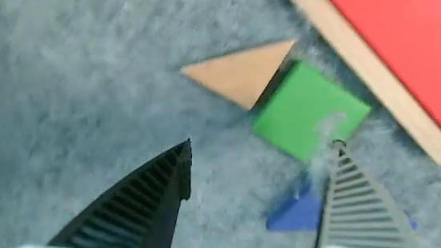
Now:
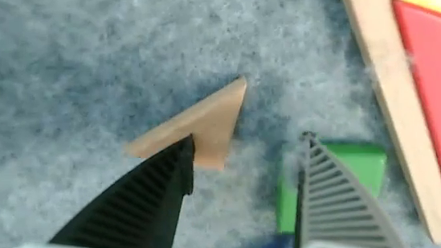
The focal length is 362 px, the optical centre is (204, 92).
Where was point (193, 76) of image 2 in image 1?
[180, 51]
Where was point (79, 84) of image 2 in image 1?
[107, 75]
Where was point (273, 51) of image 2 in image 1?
[229, 18]
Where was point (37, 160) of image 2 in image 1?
[91, 144]
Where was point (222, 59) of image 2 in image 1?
[195, 33]
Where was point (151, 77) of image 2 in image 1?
[151, 59]
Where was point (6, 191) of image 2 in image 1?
[75, 176]
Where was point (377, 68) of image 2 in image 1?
[302, 5]
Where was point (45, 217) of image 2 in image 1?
hidden
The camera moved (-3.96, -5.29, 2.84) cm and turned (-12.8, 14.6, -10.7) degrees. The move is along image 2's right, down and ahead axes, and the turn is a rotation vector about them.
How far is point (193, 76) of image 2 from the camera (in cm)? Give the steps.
In image 1: (180, 51)
Lens distortion: small
Without the rotation = (180, 51) rotated by (12.8, -14.6, 10.7) degrees = (97, -52)
Parallax in y = -52 - 76 = -128 px
Pixels from centre = -52 - 92 = -144 px
Depth = (focal length × move down - pixels from centre × move ahead) / parallax = (362 × (-5.29) - (-144) × 2.84) / (-128) = (-1914.98 - (-408.96)) / (-128) = -1506.02 / (-128) = 11.8 cm
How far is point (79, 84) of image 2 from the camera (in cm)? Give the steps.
In image 1: (107, 75)
Lens distortion: small
Without the rotation = (107, 75) rotated by (12.8, -14.6, 10.7) degrees = (5, -46)
Parallax in y = -46 - 84 = -130 px
Pixels from centre = -46 - 92 = -138 px
Depth = (focal length × move down - pixels from centre × move ahead) / parallax = (362 × (-5.29) - (-138) × 2.84) / (-130) = (-1914.98 - (-391.92)) / (-130) = -1523.06 / (-130) = 11.7 cm
